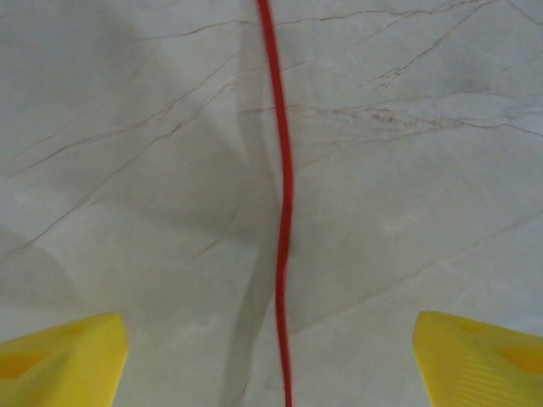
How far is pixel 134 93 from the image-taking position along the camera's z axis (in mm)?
90

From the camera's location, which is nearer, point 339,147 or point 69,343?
point 69,343

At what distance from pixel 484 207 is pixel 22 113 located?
13.9cm

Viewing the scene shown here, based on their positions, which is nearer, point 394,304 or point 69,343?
point 69,343

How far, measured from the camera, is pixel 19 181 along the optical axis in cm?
9.1

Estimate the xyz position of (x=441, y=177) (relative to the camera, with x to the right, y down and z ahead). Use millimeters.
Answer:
(55, -8, 104)

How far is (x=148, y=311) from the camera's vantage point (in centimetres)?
10.1

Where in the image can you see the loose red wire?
(284, 212)

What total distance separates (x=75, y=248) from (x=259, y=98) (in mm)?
68

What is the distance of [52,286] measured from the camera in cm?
9.6

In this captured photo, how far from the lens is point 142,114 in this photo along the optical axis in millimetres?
91

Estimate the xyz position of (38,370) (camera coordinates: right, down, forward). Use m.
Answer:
(-0.044, 0.032, 0.064)

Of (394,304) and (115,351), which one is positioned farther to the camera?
(394,304)

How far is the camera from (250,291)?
10.3 centimetres

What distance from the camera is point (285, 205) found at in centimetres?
10.0

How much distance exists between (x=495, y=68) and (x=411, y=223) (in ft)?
0.17

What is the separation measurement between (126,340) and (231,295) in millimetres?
32

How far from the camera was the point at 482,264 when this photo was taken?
0.11 meters
